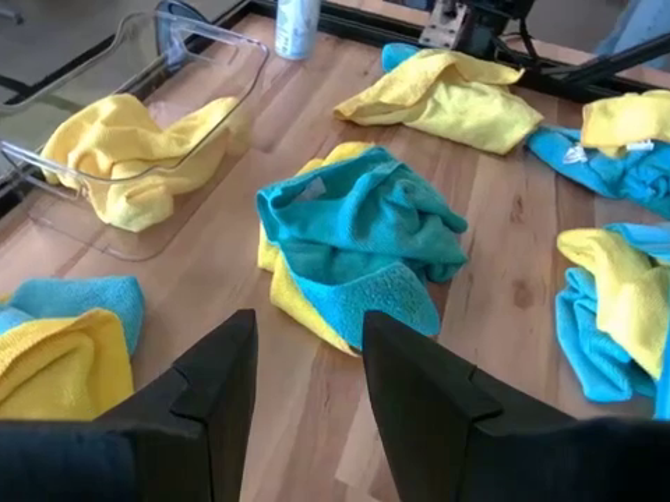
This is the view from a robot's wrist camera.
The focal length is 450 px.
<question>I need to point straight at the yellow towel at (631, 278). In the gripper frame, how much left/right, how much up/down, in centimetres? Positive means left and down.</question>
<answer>[-27.4, 8.3]</answer>
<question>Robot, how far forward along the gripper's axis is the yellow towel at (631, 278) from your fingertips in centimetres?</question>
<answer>23.3</answer>
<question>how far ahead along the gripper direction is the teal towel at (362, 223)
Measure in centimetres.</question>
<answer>26.5</answer>
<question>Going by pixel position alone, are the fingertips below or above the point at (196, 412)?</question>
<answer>above</answer>
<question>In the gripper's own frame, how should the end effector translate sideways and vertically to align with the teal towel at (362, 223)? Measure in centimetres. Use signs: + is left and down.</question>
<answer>[-6.2, 4.8]</answer>
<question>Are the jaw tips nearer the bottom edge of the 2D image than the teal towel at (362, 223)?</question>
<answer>yes</answer>
